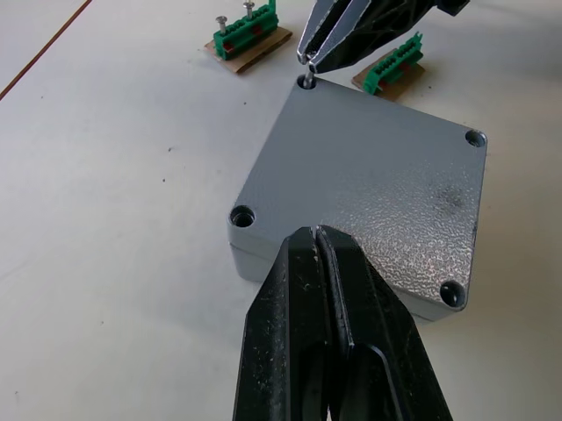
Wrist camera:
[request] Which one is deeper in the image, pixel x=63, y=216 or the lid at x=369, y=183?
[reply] Pixel x=63, y=216.
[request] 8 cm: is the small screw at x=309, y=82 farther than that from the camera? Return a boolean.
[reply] True
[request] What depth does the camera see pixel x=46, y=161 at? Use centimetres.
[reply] 17.3 cm.
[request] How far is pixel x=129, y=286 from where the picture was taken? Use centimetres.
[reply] 15.0 cm.
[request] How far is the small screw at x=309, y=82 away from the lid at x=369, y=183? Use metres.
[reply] 0.048 m.
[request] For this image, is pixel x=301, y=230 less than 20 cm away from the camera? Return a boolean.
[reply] True
